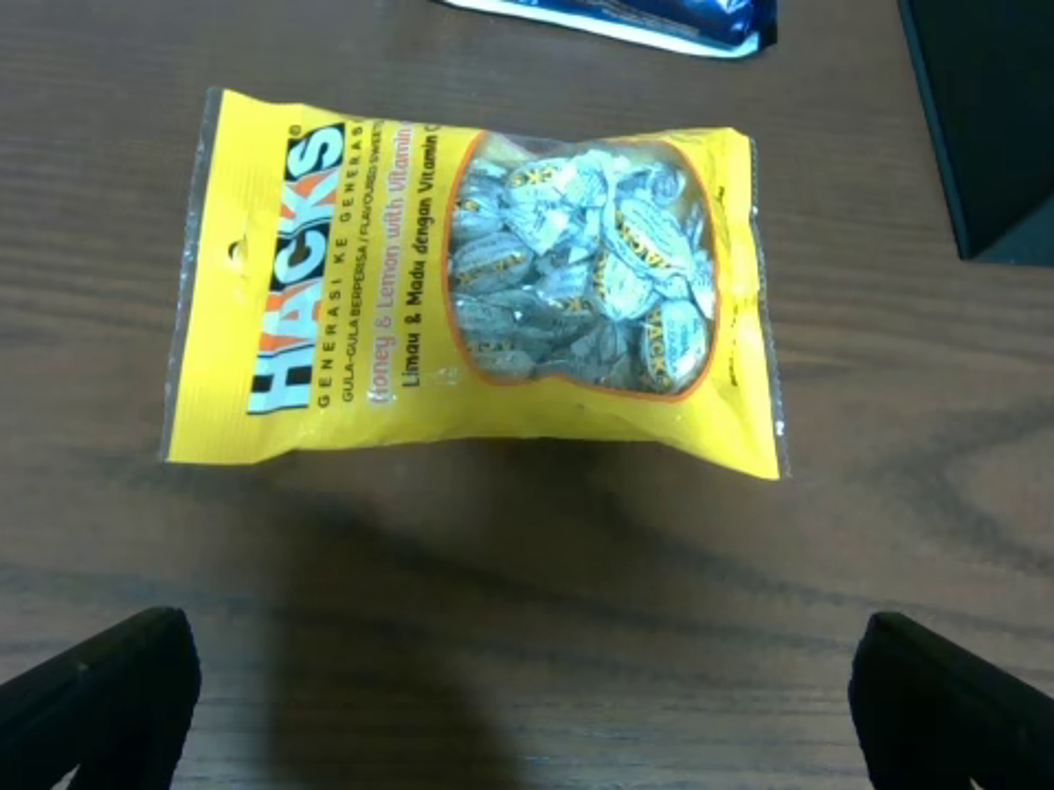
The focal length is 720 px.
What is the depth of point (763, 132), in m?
0.26
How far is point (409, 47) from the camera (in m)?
0.26
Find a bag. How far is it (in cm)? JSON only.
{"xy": [457, 284], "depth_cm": 18.6}
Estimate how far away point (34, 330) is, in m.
0.21
